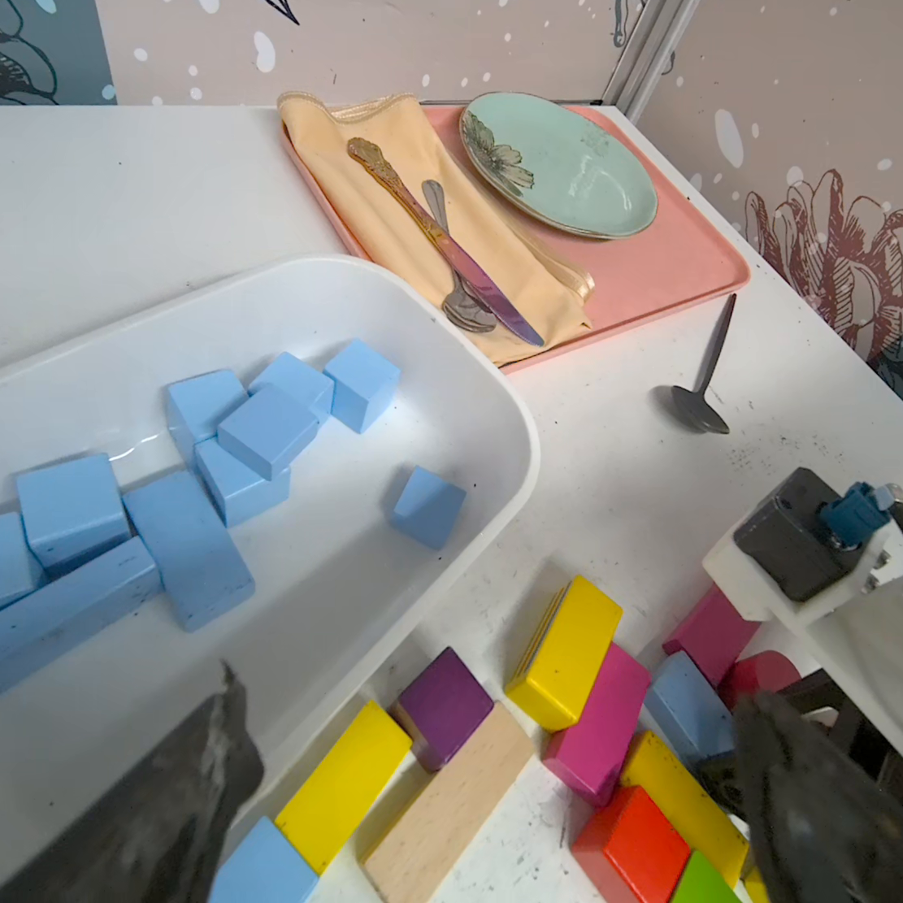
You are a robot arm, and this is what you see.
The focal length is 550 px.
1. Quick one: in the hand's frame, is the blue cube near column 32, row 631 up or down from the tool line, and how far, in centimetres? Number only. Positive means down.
+6.1
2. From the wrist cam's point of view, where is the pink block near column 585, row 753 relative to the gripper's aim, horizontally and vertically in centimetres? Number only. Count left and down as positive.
-4.3, +14.7
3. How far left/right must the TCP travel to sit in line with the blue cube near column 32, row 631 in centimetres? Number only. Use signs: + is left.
+15.5
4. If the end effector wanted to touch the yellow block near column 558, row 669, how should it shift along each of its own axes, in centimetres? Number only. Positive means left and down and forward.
-3.2, +11.9, +10.5
